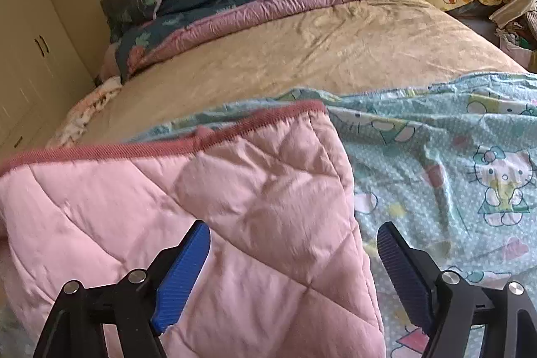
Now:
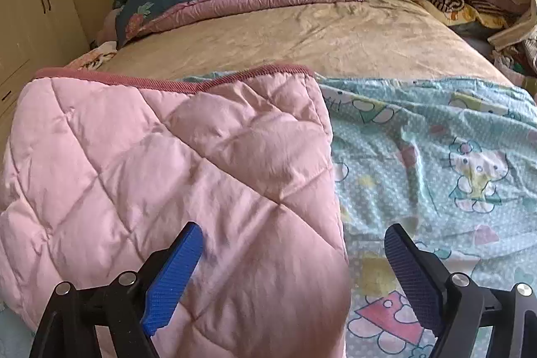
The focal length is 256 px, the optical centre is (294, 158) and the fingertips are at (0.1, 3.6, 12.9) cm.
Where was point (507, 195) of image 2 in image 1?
[534, 201]
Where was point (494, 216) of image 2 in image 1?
[522, 225]
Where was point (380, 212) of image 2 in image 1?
[413, 241]
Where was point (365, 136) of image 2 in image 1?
[389, 159]
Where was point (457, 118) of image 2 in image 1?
[478, 125]
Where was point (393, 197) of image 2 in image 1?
[424, 222]
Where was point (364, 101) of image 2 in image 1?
[383, 121]
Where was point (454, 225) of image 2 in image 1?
[485, 243]
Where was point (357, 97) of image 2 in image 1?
[375, 117]
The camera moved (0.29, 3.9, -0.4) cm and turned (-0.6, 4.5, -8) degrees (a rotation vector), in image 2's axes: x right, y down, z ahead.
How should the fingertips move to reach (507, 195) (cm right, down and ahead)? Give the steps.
Same point in image 1: (534, 201)
Lens distortion: too large to triangulate
Estimated depth: about 20.9 cm
Right of the camera: about 24.0 cm
Down from the camera: about 4.2 cm
From the fingertips = (right, down, depth) - fingertips = (24.0, 4.2, 20.9) - (0.1, 3.6, 12.9) = (23.9, 0.6, 8.0) cm
Is that point where the fingertips would close? no
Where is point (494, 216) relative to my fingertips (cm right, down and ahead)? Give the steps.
Same point in image 1: (522, 225)
Lens distortion: too large to triangulate
Estimated depth: about 19.7 cm
Right of the camera: about 20.5 cm
Down from the camera: about 5.9 cm
From the fingertips = (right, down, depth) - fingertips = (20.5, 5.9, 19.7) - (0.1, 3.6, 12.9) = (20.4, 2.3, 6.8) cm
Is that point where the fingertips would close? no
